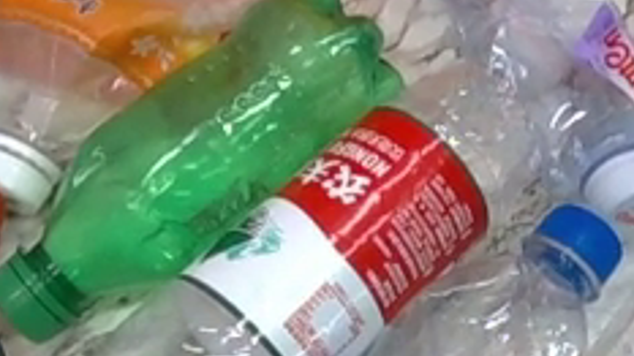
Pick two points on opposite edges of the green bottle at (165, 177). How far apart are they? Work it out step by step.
Real span: about 15.8 cm
Edge pixels: (1, 314), (359, 17)
Apparent span = sqrt((359 - 1)^2 + (314 - 17)^2) = 465 px
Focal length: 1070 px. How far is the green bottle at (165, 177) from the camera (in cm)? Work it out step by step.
Distance = focal length * real span / apparent span = 1070 * 15.8 / 465 = 36.4 cm
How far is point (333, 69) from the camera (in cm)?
36.8
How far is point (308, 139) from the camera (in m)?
0.366
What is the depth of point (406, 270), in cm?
34.0
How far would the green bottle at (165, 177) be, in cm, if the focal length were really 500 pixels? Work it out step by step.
Distance = focal length * real span / apparent span = 500 * 15.8 / 465 = 17.0 cm
